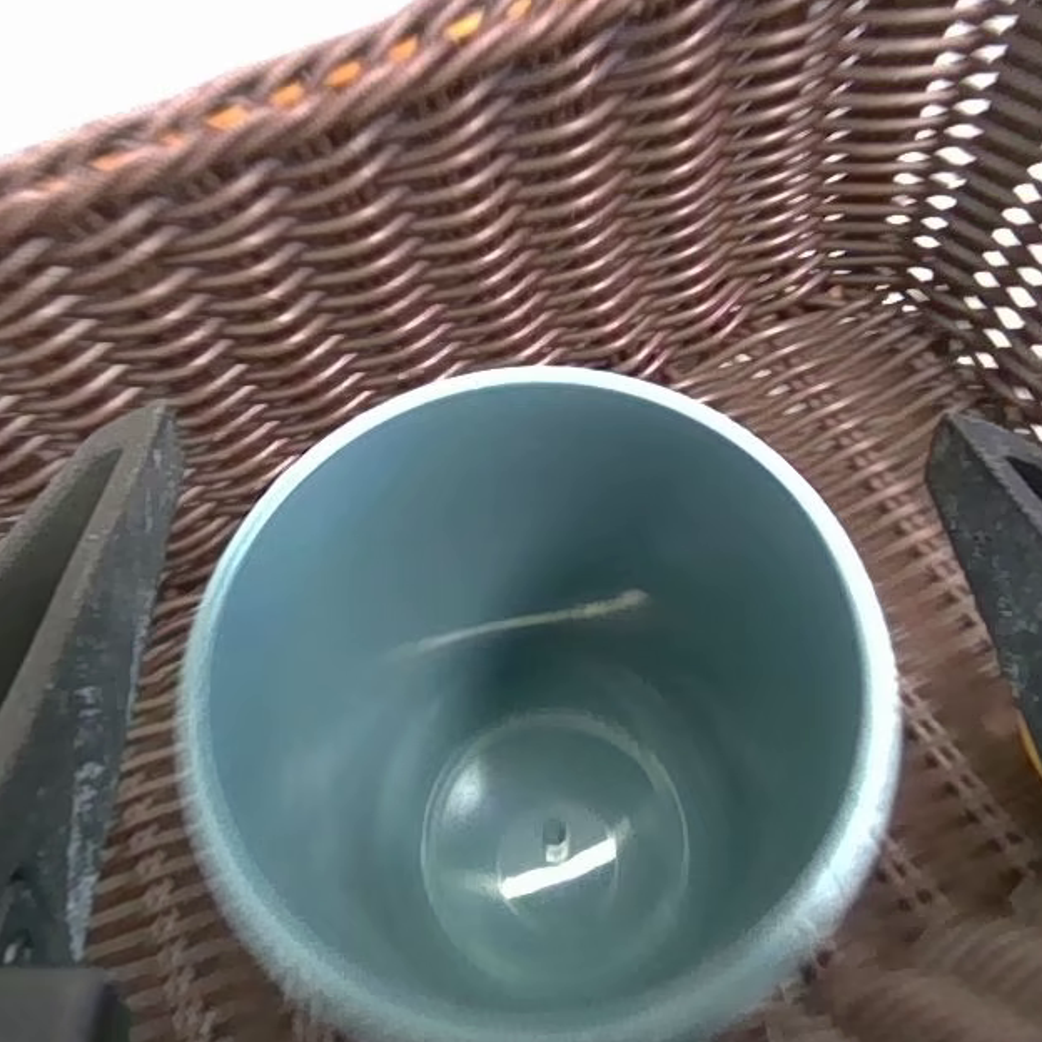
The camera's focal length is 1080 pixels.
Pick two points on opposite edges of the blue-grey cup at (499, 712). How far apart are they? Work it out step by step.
Actual size ~ 7.1 cm
Opposite edges: (181, 712), (899, 712)
Size in pixels = 899 - 181 = 718 px
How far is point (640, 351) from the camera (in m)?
0.24
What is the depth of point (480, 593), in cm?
16.5
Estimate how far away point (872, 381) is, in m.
0.24
